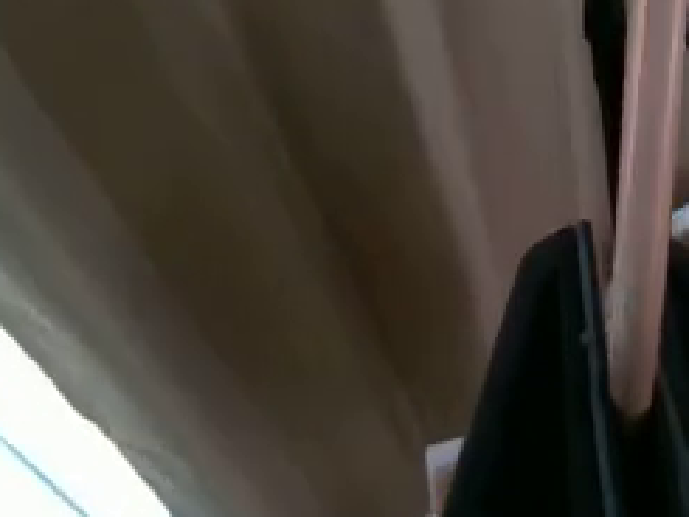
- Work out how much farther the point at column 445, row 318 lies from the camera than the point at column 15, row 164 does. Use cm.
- 39.3 cm
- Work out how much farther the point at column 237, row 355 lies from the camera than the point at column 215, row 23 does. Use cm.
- 17.5 cm
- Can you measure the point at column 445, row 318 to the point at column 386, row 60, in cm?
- 37.6 cm
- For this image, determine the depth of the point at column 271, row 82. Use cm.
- 89.2 cm
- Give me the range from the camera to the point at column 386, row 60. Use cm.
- 87.2 cm
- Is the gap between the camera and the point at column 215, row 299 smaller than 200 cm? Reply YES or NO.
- YES
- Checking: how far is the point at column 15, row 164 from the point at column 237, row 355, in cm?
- 33.1 cm
